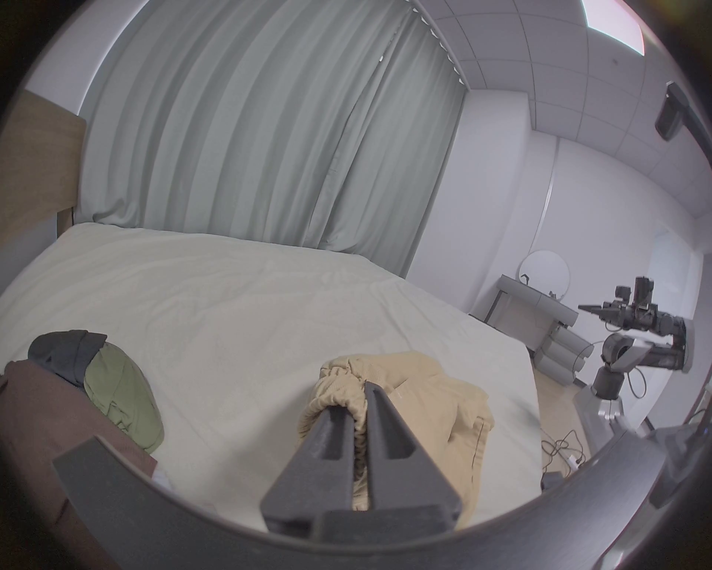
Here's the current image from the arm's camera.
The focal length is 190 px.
1. For the spot at 447,223 and the spot at 476,431, whose distance to the camera is larger?
The spot at 447,223.
2. Is it the spot at 342,149 or the spot at 530,240 that's farther from the camera?
The spot at 530,240.
3. Report the depth value at the spot at 421,240. (Unit: meters) Roughly is fine.
2.2m.
4. Checking: how far is the spot at 461,237 from my camera right now? (Unit: meters) Roughly is fine.
2.0m.
5. Can you estimate how far the spot at 530,240 is from the spot at 342,149? (Unit: meters) Roughly is fine.
2.2m.
6. From this vantage point, how far off is the spot at 439,173? (Unit: meters) Roughly is fine.
1.9m.
7. Kindly provide the distance between the spot at 447,223 and the spot at 421,240. (Unit: meters) Roughly is fine.
0.4m.
